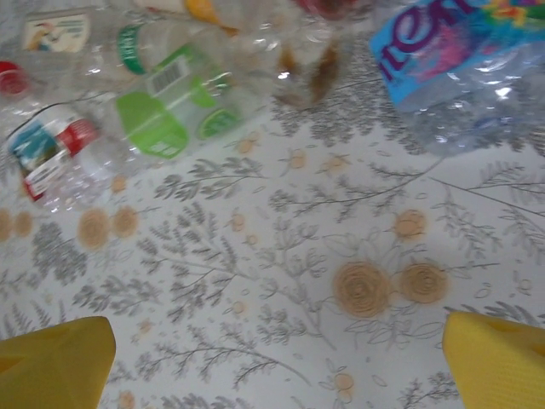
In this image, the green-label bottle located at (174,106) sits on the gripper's left.
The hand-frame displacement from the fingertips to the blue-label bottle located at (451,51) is 9.3 cm right, 7.1 cm up and 12.2 cm forward.
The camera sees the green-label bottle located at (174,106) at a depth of 23.1 cm.
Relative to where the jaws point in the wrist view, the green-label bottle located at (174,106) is 3.6 cm up.
